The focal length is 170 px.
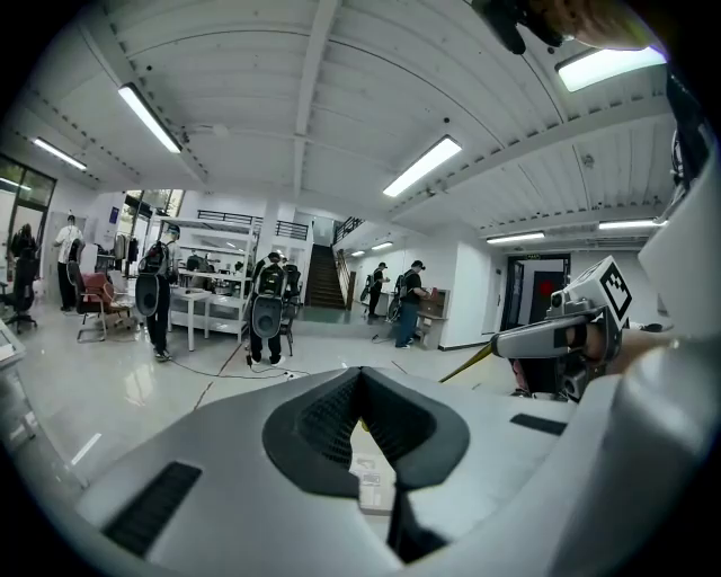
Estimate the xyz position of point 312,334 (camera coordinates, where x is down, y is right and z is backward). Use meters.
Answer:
(1.011, -0.907, -3.376)

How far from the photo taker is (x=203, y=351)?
1.75 metres

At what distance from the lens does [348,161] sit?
83.84 inches

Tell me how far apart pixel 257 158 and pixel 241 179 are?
3.027 ft

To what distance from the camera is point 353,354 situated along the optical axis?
2.72 m

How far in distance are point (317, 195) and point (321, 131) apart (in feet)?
5.34

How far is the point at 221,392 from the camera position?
1193mm

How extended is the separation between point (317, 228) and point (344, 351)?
13.786 feet

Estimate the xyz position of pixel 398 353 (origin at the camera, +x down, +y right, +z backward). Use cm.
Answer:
(128.0, 78.8, -300.9)

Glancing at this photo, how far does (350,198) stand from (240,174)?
2.22 meters

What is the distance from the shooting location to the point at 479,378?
2113 mm

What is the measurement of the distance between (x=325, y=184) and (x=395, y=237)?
2.83 m

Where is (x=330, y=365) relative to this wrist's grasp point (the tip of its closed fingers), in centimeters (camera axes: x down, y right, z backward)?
(107.7, -37.0, -212.4)

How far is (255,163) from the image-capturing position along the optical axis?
2.18m

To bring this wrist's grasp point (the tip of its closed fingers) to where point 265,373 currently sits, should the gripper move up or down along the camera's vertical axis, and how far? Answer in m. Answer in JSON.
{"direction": "down", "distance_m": 0.985}

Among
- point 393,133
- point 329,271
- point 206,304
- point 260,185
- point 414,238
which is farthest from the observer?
point 329,271

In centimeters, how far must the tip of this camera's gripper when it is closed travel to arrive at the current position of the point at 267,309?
192.1

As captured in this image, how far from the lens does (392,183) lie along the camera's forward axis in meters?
1.90

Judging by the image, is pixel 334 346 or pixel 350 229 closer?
pixel 334 346

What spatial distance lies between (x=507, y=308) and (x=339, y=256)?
17.871ft

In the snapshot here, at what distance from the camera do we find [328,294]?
511.3cm

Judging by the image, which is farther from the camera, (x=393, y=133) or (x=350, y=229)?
(x=350, y=229)

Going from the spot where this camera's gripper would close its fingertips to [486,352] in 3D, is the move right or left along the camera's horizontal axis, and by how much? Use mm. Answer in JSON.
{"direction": "right", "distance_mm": 127}

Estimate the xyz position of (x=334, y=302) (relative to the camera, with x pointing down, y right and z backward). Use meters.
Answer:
(0.528, -0.689, -5.158)

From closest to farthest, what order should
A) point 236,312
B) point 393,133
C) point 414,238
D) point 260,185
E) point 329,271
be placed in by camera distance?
1. point 393,133
2. point 260,185
3. point 236,312
4. point 414,238
5. point 329,271

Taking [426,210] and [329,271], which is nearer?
[426,210]

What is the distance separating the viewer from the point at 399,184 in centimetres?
188.0
